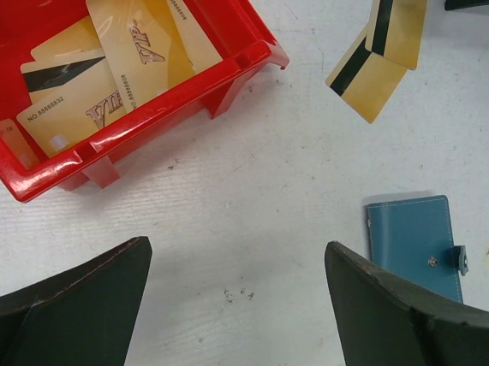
From the fingertips, the distance to the red plastic bin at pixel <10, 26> comes to 19 cm.
Measured along the approach axis, the fingertips are short of the gold credit card at pixel <396, 21> by 24 cm.
The lateral correction needed for the gold credit card at pixel <396, 21> is to the right.
